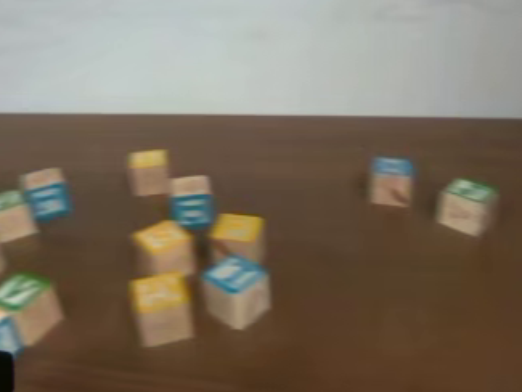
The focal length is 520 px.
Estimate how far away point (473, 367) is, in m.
0.30
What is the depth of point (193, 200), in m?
0.42
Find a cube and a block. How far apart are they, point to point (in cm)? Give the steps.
Cube: pixel (161, 301), depth ≈ 31.3 cm
Block: pixel (24, 298), depth ≈ 32.3 cm
Offset across the image ≈ 8.7 cm
Depth offset = 32.3 − 31.3 = 1.0 cm
Distance = √(offset across the image² + depth offset²) = √(8.7² + 1.0²) = 8.8 cm
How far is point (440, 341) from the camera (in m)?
0.32
